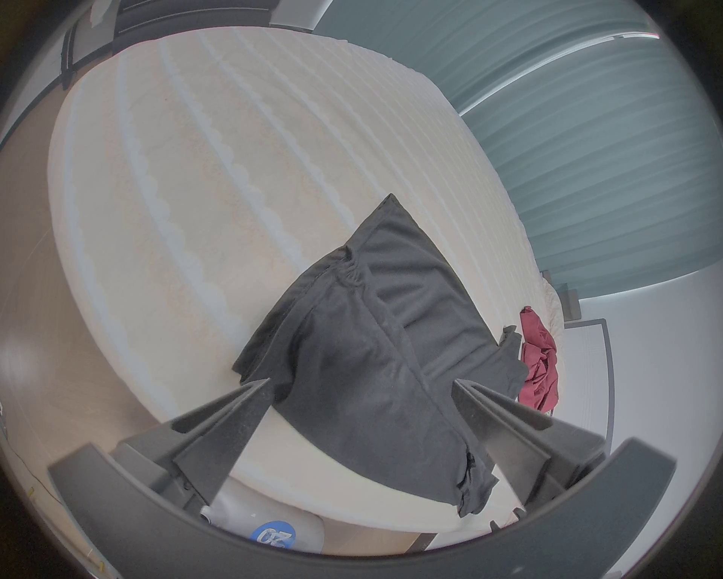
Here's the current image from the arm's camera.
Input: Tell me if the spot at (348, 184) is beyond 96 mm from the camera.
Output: yes
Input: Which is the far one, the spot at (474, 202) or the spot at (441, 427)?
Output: Farther: the spot at (474, 202)
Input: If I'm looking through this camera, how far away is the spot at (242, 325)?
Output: I'd say 133 mm.
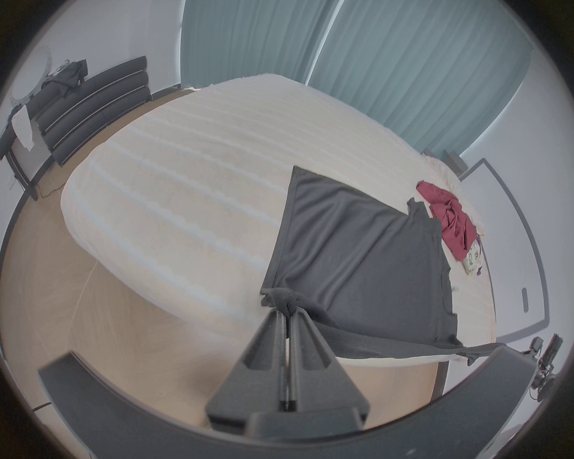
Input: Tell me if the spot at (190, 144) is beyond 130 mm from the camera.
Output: yes
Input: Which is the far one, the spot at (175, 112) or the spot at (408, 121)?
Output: Farther: the spot at (408, 121)
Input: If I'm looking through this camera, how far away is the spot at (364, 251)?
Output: I'd say 294 mm.
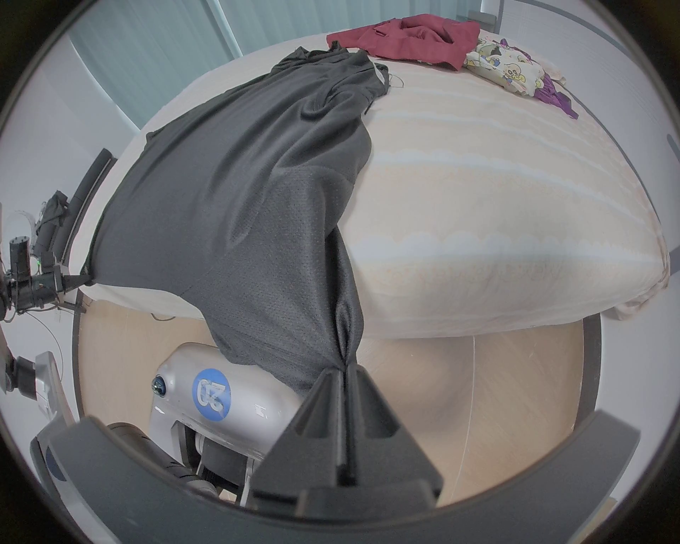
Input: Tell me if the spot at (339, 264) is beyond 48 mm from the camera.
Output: yes
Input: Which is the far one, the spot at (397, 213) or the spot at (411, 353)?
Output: Farther: the spot at (411, 353)
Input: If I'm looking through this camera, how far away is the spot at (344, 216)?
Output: I'd say 118 mm.
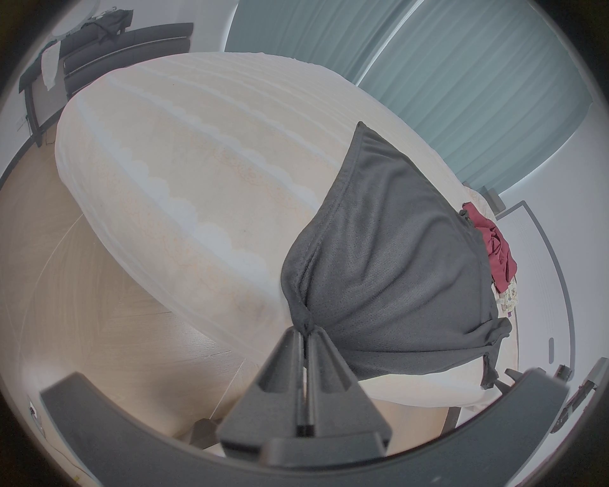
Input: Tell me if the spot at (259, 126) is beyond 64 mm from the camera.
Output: yes
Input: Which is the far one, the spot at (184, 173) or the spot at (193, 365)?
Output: Farther: the spot at (193, 365)
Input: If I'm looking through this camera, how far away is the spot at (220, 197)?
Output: I'd say 105 mm.
